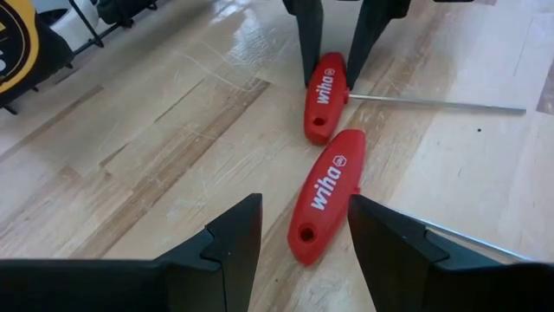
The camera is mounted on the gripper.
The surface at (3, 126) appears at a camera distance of 237mm.
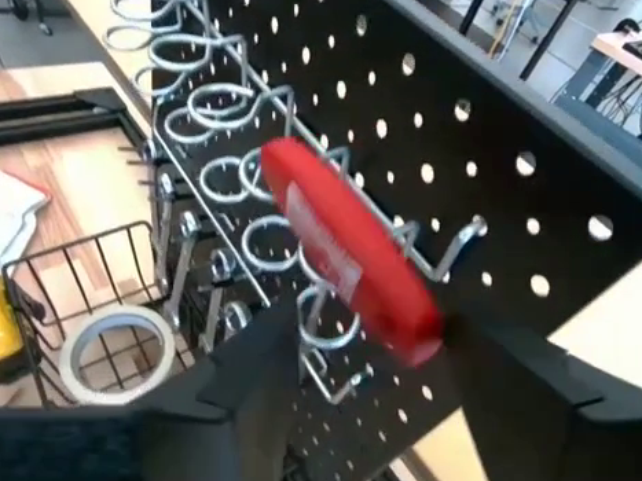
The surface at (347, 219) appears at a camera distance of 111mm.
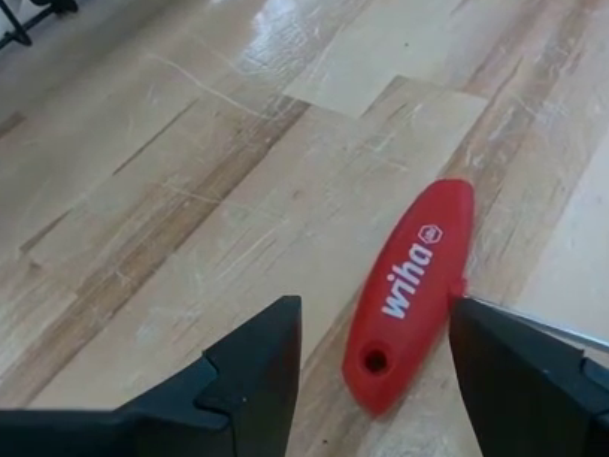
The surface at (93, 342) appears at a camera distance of 167mm.
